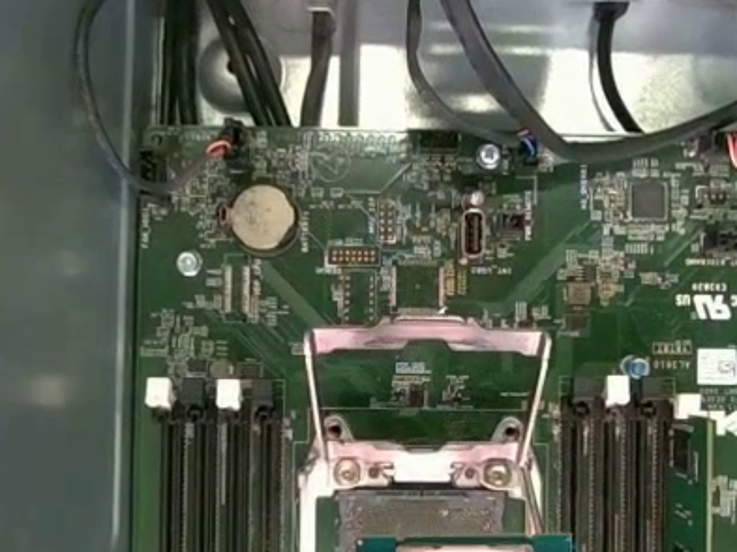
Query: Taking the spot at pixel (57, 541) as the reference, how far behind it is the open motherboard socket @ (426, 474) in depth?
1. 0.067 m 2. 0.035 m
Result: 2
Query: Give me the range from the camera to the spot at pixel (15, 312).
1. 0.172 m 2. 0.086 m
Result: 1
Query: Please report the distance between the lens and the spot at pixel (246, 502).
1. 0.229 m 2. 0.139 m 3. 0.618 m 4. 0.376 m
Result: 1
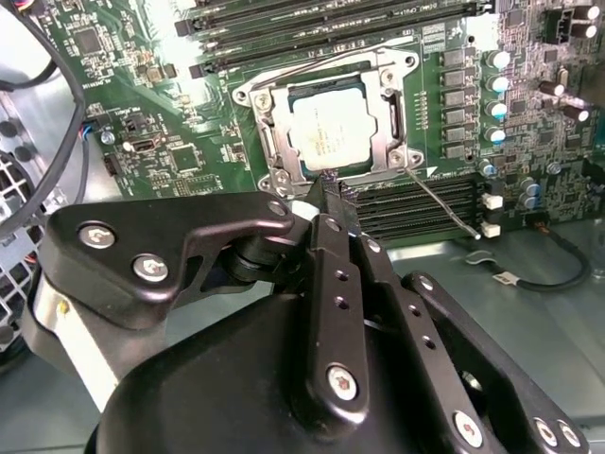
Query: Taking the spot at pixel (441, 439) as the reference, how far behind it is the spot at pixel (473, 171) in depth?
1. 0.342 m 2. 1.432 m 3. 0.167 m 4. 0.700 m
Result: 3
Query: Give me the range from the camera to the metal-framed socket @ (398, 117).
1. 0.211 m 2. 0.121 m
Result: 1
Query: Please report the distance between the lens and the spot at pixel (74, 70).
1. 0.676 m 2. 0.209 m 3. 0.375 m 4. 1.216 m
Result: 2
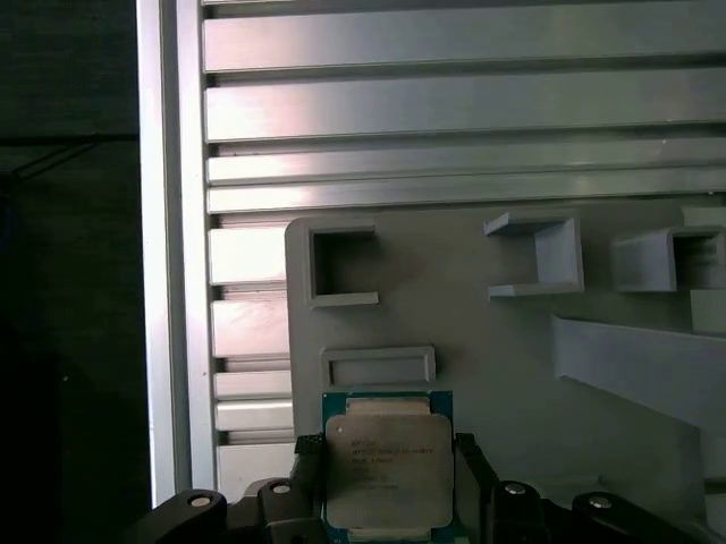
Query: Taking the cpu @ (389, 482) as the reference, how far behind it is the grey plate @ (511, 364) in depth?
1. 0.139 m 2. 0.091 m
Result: 2
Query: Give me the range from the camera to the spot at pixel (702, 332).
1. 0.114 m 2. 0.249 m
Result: 2
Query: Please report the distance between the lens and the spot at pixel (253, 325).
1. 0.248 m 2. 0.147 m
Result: 1
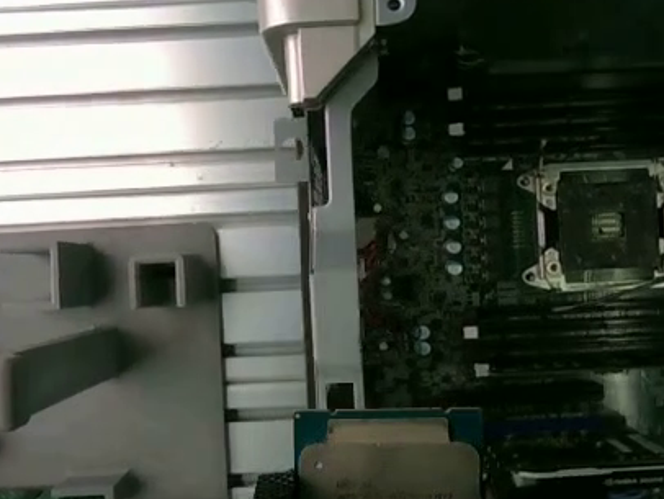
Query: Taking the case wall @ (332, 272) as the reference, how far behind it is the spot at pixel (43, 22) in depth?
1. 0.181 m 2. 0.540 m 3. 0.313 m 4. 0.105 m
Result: 1
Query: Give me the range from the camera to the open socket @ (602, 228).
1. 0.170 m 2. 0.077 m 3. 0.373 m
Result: 3
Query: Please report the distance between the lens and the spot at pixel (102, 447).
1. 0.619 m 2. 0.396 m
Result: 2
